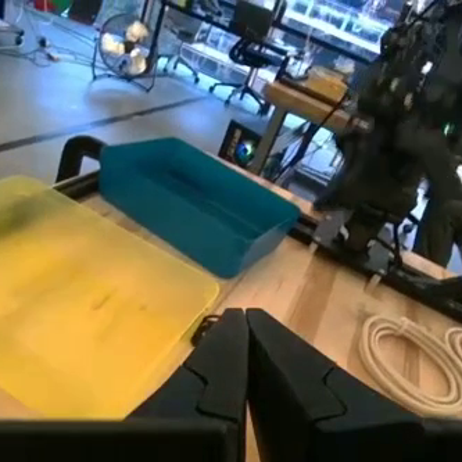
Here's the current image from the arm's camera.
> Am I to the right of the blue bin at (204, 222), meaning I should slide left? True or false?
true
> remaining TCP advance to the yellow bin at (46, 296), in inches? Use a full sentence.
Projected onto the approach axis, the distance from the fingertips to the yellow bin at (46, 296) comes to 11.8 inches.
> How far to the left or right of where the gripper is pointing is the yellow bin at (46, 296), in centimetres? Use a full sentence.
To line the gripper up with the yellow bin at (46, 296), it needs to move 16.7 centimetres left.
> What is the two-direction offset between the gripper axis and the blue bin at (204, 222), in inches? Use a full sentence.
Aligning the claw with the blue bin at (204, 222) in the gripper frame takes 0.5 inches left and 3.8 inches down.
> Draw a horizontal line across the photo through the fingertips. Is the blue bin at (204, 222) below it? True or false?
False.
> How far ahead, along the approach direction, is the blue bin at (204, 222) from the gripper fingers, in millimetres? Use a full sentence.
The fingertips would draw level with the blue bin at (204, 222) after a forward move of 433 millimetres.
